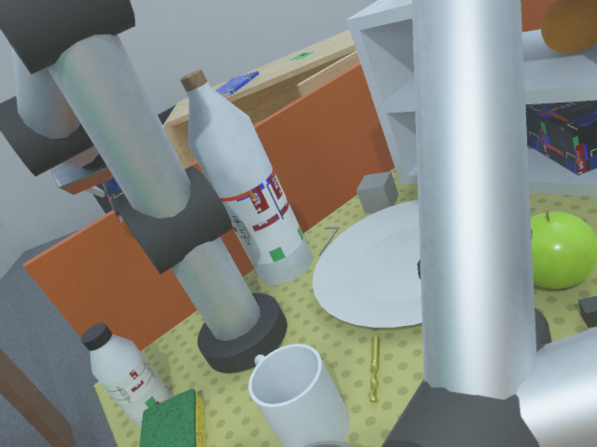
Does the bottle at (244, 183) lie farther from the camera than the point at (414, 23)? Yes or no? Yes.
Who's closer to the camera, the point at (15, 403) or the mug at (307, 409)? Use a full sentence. Between the mug at (307, 409) and the point at (15, 403), the nearer to the camera turns out to be the mug at (307, 409).
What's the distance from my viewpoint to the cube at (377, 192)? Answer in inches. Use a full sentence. Measured from the camera, the cube at (377, 192) is 30.5 inches away.
